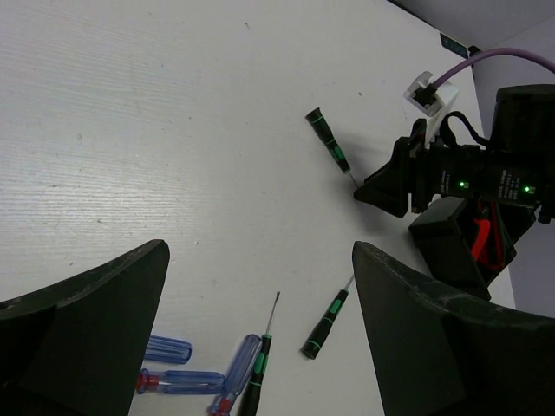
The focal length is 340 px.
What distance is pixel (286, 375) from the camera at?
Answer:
around 38.1 cm
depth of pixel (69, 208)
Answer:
around 29.8 cm
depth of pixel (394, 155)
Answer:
around 39.5 cm
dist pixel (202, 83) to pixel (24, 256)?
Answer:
around 24.9 cm
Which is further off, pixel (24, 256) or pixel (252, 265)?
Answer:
pixel (252, 265)
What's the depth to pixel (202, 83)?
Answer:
around 39.1 cm
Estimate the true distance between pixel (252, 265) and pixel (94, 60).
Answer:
around 26.5 cm
